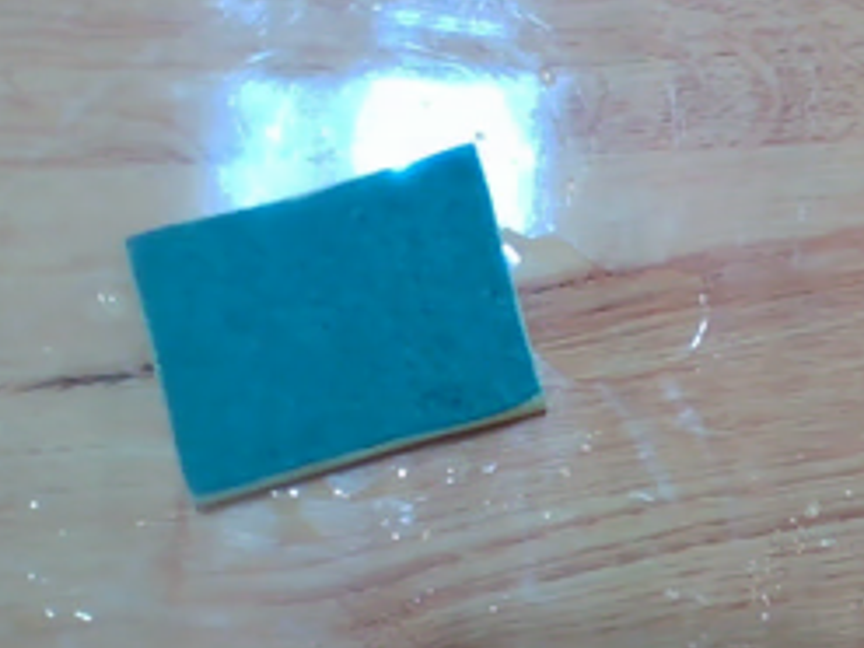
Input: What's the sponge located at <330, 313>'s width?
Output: ~9.2 cm
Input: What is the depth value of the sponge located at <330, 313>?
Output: ~40.2 cm
